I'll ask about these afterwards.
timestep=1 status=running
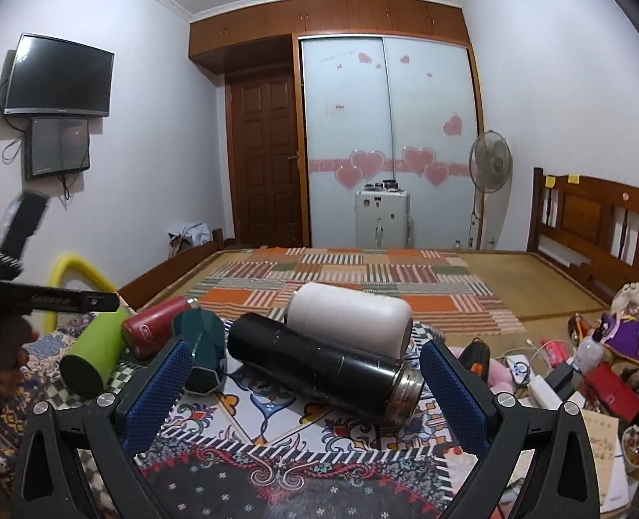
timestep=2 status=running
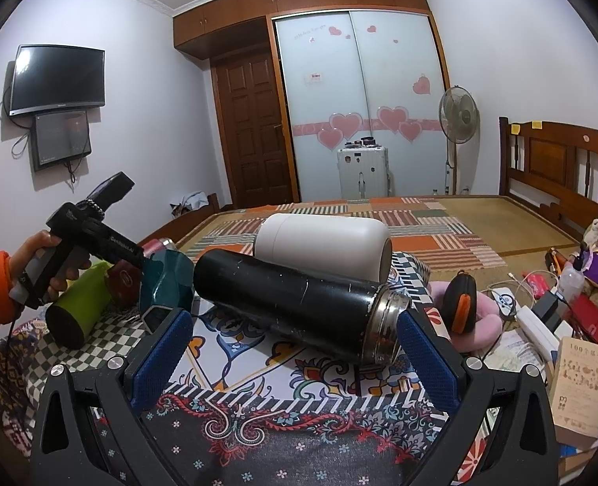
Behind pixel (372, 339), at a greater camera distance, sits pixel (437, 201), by 1.012m.
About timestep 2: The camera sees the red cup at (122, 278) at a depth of 0.259m.
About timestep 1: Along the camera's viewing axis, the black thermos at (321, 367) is 0.222m out.
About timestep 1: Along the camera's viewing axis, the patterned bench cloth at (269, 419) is 0.220m out.
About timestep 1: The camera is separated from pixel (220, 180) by 2.764m.
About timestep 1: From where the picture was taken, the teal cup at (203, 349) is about 0.247m away.
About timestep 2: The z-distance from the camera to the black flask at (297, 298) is 0.168m.
